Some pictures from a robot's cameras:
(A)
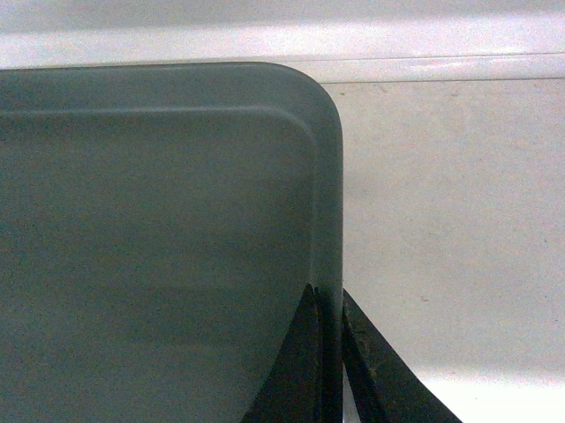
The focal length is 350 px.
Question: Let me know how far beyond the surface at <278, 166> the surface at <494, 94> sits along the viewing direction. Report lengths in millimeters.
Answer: around 129 millimeters

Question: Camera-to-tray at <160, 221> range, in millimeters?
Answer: around 122 millimeters

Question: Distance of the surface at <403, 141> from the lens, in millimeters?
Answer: around 241 millimeters

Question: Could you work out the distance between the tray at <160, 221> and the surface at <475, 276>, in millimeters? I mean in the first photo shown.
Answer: around 158 millimeters

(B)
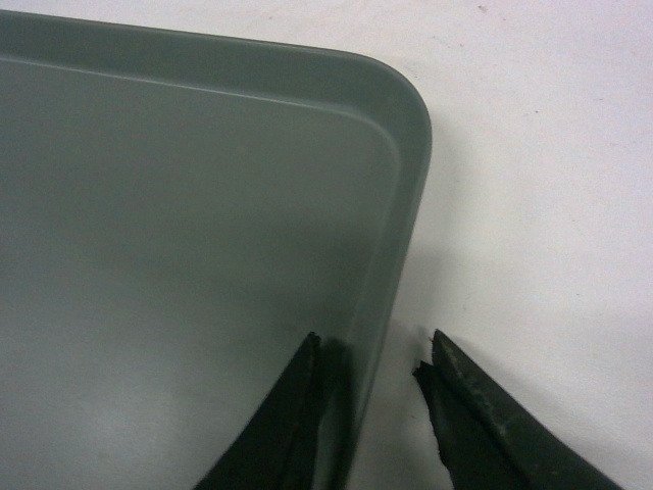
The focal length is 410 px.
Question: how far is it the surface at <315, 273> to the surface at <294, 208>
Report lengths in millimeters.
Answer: around 23 millimeters

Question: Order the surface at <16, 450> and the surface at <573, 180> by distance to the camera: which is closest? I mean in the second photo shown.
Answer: the surface at <16, 450>

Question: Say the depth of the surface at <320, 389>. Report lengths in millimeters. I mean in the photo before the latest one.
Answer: around 67 millimeters

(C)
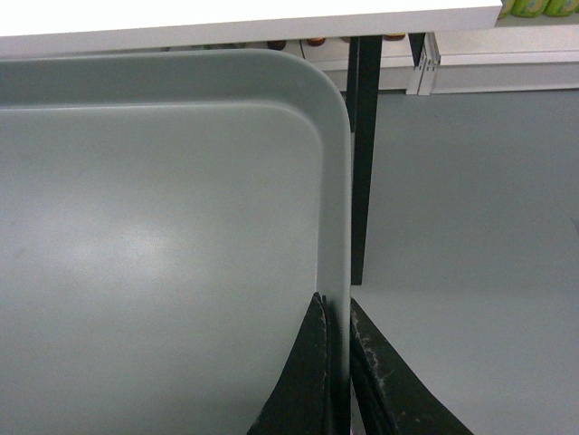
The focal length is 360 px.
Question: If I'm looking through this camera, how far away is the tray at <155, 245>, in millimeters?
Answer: around 115 millimeters

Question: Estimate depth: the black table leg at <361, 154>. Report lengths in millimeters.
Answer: around 695 millimeters

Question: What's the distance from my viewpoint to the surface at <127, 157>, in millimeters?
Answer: around 129 millimeters

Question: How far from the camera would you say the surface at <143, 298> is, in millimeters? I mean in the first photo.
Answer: around 109 millimeters

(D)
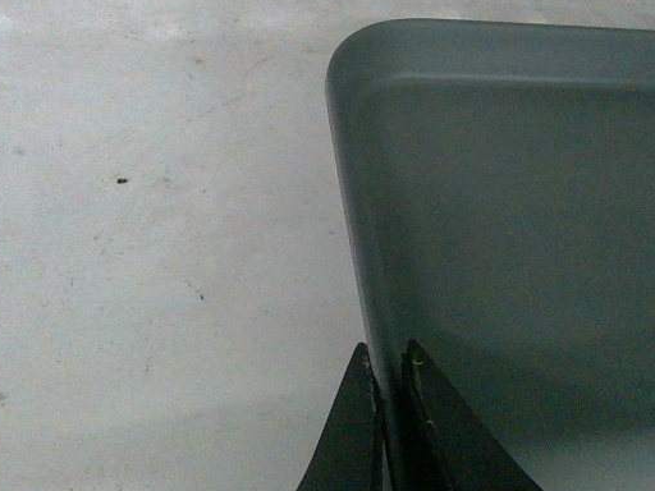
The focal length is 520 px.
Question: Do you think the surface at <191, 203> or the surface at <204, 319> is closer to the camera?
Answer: the surface at <204, 319>

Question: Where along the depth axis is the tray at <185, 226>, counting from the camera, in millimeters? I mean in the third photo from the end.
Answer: around 123 millimeters

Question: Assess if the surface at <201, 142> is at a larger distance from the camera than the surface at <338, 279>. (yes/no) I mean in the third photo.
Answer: yes

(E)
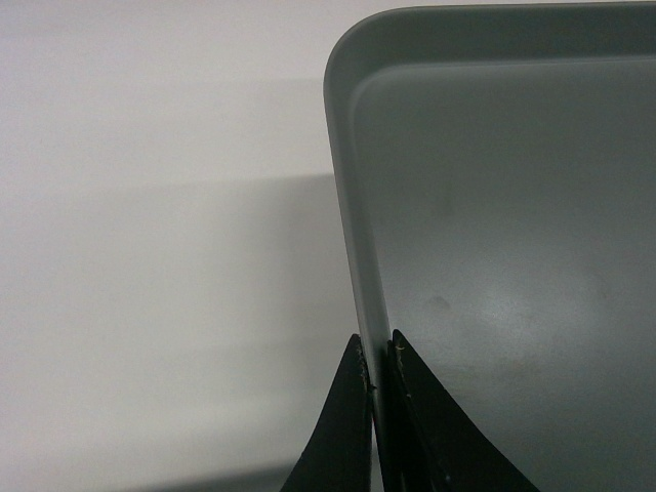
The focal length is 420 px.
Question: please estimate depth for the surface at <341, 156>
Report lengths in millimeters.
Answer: around 124 millimeters

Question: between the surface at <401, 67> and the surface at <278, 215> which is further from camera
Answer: the surface at <278, 215>

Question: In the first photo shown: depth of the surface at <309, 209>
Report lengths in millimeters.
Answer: around 119 millimeters

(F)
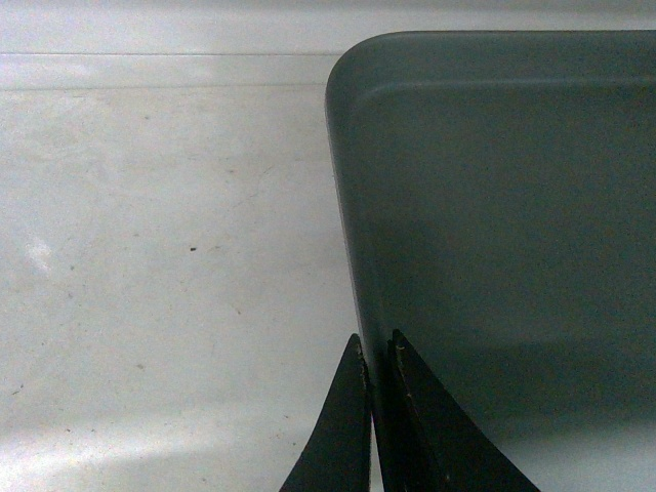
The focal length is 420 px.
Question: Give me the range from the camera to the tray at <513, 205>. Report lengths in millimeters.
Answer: around 128 millimeters

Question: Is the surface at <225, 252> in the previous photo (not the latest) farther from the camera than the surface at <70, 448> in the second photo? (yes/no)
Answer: yes

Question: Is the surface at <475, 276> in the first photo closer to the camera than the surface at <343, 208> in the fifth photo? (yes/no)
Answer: no

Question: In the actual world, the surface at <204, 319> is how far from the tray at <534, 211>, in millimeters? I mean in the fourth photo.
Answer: around 87 millimeters

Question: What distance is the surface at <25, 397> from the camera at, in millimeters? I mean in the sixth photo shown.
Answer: around 150 millimeters

